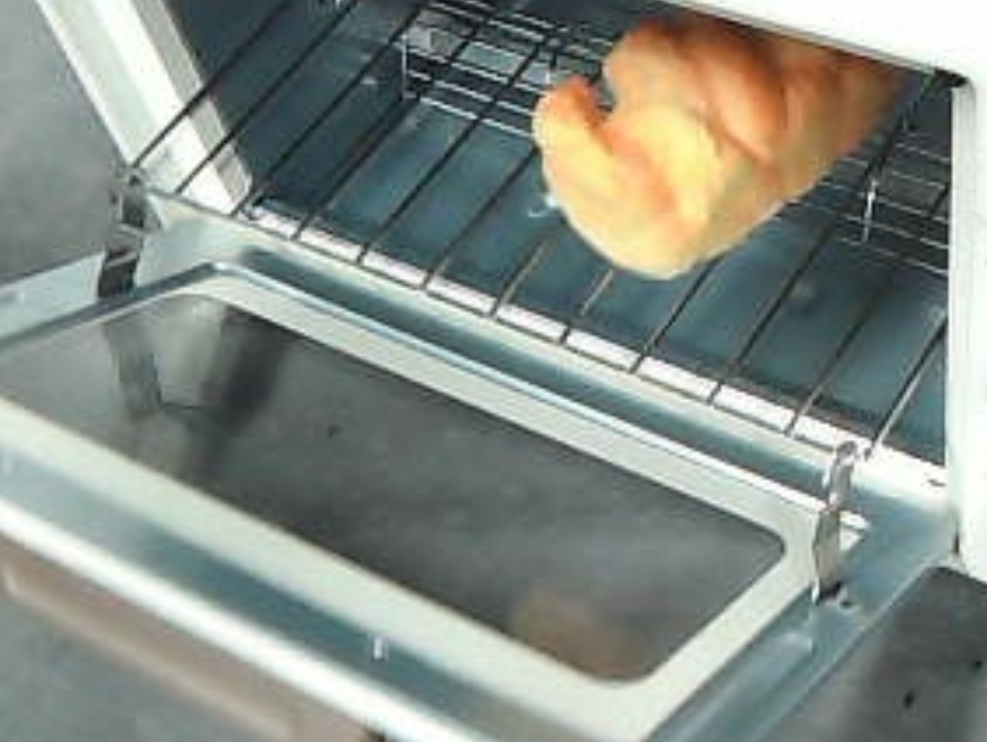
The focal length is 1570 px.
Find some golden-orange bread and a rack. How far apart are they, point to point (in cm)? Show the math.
Golden-orange bread: at (726, 120), depth ≈ 37.3 cm
Rack: at (369, 113), depth ≈ 57.6 cm
Difference in the image plane ≈ 13.4 cm
Depth difference = 57.6 − 37.3 = 20.3 cm
Straight-line distance = √(difference in the image plane² + depth difference²) = √(13.4² + 20.3²) = 24.3 cm
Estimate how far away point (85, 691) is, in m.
0.493
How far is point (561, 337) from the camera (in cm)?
48.6
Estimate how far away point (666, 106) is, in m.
0.374
